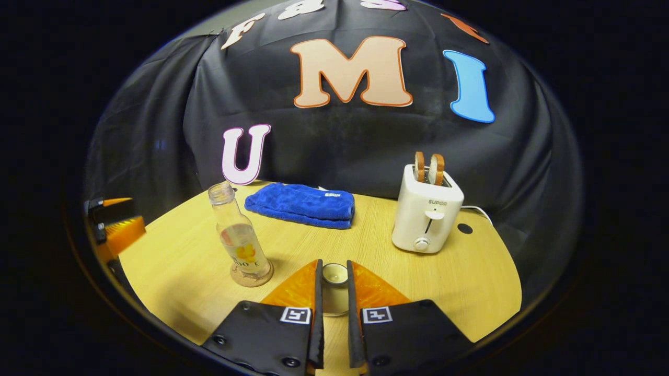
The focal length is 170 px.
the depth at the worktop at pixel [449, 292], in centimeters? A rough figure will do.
I'd say 20 centimeters.

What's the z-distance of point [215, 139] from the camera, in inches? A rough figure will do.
Approximately 26 inches.

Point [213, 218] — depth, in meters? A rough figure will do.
Looks like 0.40 meters.

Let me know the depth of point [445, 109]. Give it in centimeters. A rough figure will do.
Close to 35 centimeters.

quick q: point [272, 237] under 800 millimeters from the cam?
yep

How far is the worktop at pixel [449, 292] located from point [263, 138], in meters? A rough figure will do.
Approximately 0.77 meters.

